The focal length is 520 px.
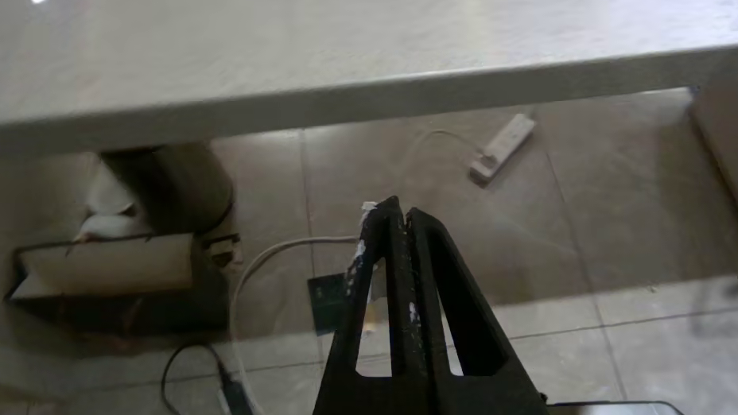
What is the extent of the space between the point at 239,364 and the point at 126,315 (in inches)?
10.24

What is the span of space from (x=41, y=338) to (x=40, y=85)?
2.666 feet

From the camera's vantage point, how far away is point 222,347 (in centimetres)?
107.3

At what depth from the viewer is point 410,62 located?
1.063 feet

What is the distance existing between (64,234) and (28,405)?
358 mm

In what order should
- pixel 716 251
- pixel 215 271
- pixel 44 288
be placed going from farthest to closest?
pixel 716 251 > pixel 215 271 > pixel 44 288

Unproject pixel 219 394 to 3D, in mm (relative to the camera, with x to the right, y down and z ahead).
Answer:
(-305, 379, 1026)

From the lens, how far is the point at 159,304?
2.994 ft

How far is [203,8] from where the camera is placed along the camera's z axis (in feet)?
1.124

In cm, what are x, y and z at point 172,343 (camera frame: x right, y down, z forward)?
(-41.8, 28.7, 107.7)

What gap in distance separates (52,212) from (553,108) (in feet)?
3.913

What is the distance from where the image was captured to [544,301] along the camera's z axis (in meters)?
1.128

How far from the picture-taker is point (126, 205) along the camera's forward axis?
1.172 metres

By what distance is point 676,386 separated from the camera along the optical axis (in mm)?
1043

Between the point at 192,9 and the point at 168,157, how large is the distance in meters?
0.716

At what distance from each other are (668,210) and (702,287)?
0.193m

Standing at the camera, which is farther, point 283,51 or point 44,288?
point 44,288

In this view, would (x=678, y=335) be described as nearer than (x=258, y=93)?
No

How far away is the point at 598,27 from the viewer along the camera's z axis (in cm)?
34.1

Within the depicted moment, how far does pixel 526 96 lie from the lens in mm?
349

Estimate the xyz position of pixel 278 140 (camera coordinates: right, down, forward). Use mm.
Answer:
(-231, -170, 1332)

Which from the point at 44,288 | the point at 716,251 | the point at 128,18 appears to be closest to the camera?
the point at 128,18
